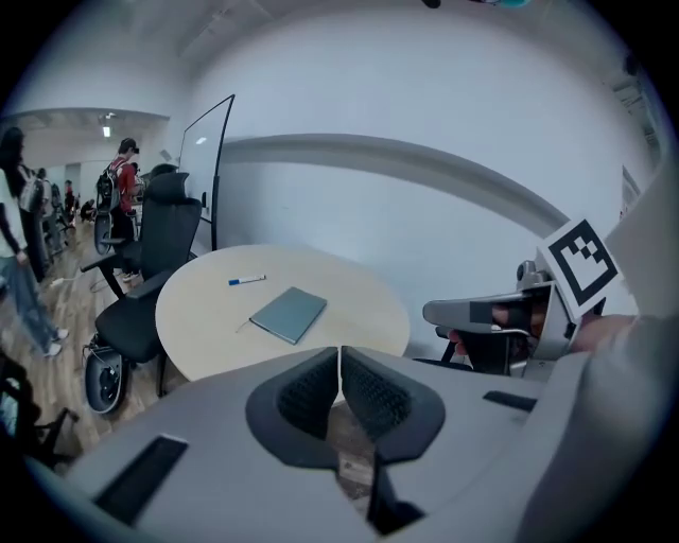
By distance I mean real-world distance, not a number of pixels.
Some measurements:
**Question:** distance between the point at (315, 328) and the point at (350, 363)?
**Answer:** Around 39.0cm, point to point.

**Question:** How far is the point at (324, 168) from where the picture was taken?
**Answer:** Roughly 102.1cm from the viewpoint.

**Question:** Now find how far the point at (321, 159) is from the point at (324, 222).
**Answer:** Around 45.9cm.

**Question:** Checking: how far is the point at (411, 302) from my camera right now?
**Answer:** Maybe 105.5cm.

